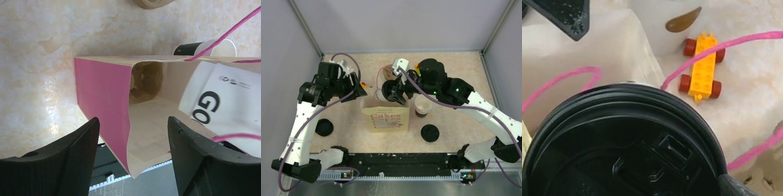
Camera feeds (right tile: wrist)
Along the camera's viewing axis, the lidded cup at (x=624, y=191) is 13.4 centimeters out.
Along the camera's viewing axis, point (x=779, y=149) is 47.3 centimeters out.
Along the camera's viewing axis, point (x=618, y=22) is 29.8 centimeters out.
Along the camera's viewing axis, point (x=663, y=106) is 13.9 centimeters out.
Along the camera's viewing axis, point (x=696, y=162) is 13.4 centimeters out.
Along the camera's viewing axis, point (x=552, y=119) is 14.0 centimeters out.
